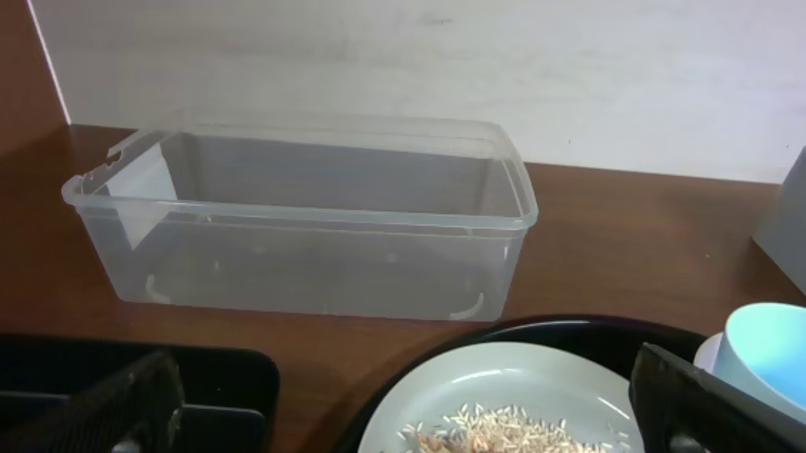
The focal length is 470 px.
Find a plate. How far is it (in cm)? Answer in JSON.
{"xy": [525, 393], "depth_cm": 28.6}
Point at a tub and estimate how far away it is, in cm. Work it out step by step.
Position in the image: (309, 222)
Endpoints: (73, 205), (534, 223)
Size in the image = sqrt((534 - 73)^2 + (223 - 205)^2) = 461 px
True size ≈ 29.4 cm
Depth = focal length * true size / size in the image = 470 * 29.4 / 461 = 30.0 cm
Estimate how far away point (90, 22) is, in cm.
58.9
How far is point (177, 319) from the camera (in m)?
0.34
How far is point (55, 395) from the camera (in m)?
0.28
